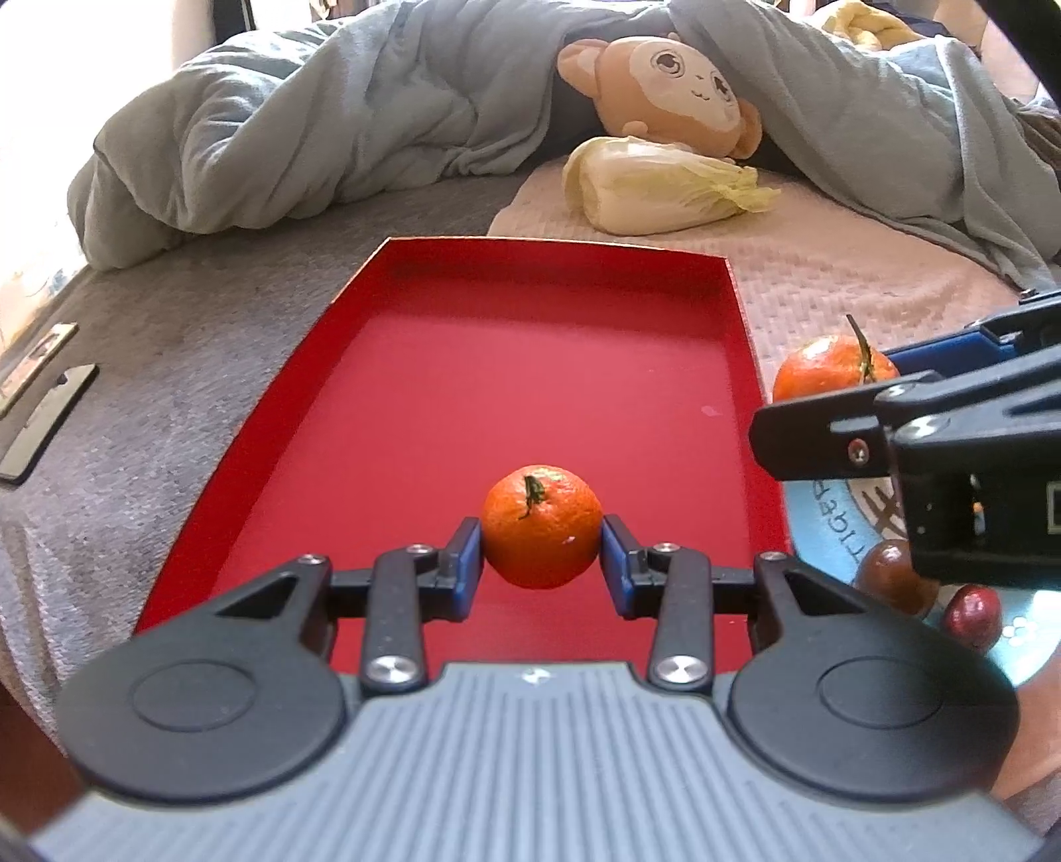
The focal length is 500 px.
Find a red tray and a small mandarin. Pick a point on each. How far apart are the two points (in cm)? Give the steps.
Red tray: at (425, 266), depth ≈ 33.8 cm
Small mandarin: at (541, 528), depth ≈ 13.6 cm
Gap across the image ≈ 15.9 cm
Depth gap = 33.8 − 13.6 = 20.2 cm
Distance = √(gap across the image² + depth gap²) = √(15.9² + 20.2²) = 25.7 cm
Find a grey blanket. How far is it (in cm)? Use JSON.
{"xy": [299, 140], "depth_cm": 39.2}
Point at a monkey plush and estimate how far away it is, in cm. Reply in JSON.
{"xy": [670, 73], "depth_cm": 39.8}
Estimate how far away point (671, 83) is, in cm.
39.9
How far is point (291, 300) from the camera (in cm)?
36.2
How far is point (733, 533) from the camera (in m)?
0.197
